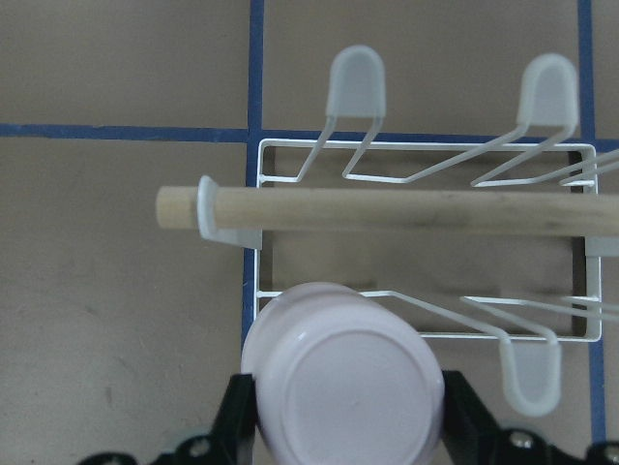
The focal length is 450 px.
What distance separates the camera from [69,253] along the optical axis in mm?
310

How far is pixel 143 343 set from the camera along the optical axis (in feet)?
1.003

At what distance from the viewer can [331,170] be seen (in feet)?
1.026

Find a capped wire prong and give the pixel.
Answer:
(532, 373)

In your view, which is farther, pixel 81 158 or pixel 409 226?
pixel 81 158

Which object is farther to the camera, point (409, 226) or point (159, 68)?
point (159, 68)

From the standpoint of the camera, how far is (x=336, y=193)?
138mm

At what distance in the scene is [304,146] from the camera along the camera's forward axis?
31.3 centimetres

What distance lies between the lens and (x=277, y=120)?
0.317 m

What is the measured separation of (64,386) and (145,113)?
0.639 feet

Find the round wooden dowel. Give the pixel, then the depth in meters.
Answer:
[388, 208], 0.136 meters

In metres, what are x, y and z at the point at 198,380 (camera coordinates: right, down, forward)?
(-0.076, 0.099, 0.304)

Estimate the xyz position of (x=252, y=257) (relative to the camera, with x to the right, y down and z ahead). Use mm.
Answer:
(-40, 17, 309)

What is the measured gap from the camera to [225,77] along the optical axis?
0.319 metres

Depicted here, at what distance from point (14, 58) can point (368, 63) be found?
294 mm

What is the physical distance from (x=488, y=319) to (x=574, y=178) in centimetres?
10.6

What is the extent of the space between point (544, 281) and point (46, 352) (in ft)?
1.124

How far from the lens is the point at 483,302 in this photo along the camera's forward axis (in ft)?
1.006
